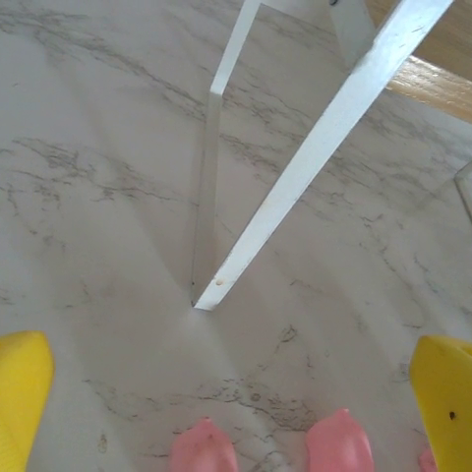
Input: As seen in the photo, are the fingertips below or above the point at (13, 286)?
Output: The fingertips appear below the point at (13, 286) in the photo.
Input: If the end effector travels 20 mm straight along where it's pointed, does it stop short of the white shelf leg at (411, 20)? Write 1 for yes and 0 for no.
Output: 1
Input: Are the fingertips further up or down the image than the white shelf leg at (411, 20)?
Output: In the image, the fingertips appear further down.
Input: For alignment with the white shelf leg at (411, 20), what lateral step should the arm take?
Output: Probably 0.042 m right.
